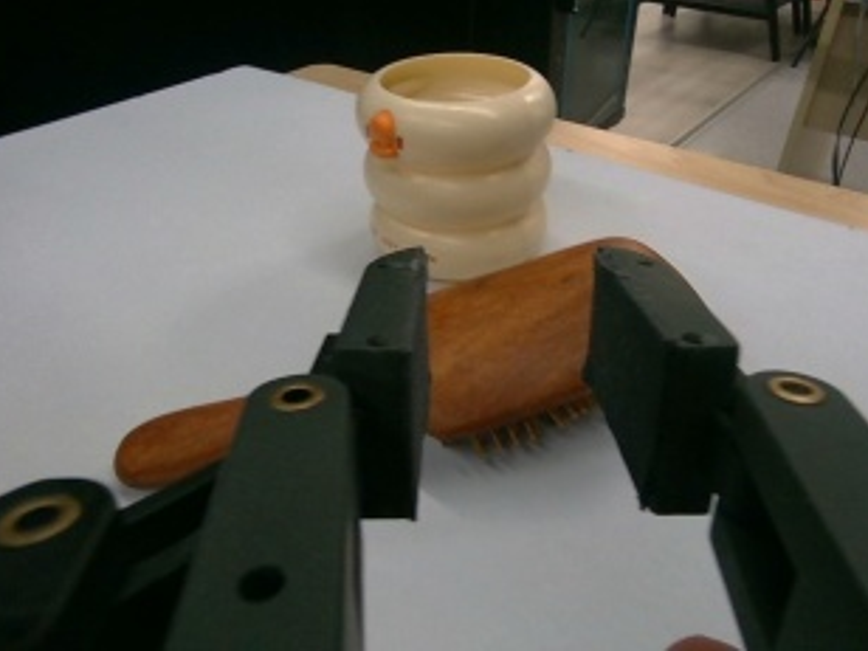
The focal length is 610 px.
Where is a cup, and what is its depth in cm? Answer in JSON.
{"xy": [457, 156], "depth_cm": 29.9}
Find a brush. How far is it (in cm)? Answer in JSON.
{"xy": [505, 336], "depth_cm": 24.1}
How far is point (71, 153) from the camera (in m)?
0.489
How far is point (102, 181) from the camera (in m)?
0.449
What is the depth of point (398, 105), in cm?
29.3
